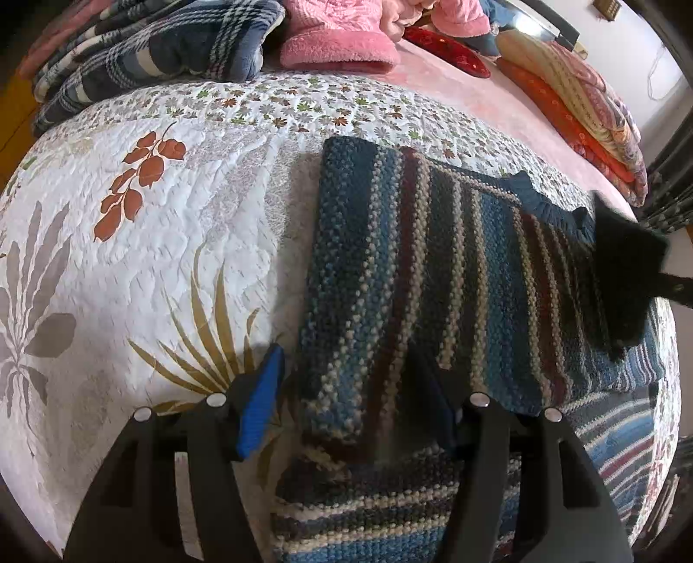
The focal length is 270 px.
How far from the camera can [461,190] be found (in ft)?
0.553

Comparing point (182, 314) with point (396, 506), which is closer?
point (396, 506)

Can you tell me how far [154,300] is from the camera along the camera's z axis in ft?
0.357

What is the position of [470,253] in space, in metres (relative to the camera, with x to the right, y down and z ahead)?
(0.073, -0.019, 0.147)

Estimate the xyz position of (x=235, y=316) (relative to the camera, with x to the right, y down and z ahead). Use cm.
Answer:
(-5.3, 1.5, 11.8)

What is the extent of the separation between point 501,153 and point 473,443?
0.295 metres

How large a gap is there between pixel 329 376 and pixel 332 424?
0.019 m

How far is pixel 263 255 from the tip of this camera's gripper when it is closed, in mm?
66

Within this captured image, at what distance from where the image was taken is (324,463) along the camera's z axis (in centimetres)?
8.1

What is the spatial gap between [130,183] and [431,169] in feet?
0.680

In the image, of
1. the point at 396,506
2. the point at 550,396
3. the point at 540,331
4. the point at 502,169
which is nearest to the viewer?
the point at 396,506

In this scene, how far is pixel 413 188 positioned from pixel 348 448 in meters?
0.143

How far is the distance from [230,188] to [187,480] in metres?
0.161

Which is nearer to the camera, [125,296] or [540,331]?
[125,296]

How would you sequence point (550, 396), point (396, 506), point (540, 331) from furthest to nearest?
point (540, 331) → point (550, 396) → point (396, 506)

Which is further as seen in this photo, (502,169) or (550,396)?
(502,169)

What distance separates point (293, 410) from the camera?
0.107 metres

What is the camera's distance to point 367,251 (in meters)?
0.129

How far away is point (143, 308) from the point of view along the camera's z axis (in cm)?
10.5

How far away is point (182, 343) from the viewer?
106mm

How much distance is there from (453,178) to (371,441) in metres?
0.173

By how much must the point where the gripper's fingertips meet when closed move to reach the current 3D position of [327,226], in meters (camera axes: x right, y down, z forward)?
(-0.010, -0.064, 0.001)

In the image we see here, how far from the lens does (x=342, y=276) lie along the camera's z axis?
0.122 metres

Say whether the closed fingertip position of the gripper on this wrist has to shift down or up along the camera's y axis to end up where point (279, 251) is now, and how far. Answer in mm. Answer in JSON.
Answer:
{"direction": "up", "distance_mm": 52}

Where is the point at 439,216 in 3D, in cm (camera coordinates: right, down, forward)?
(5.5, -4.1, 15.1)

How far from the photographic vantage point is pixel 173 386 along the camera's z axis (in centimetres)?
9.6

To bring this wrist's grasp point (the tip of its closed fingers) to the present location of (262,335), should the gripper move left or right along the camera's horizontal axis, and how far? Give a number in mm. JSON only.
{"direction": "left", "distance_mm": 39}
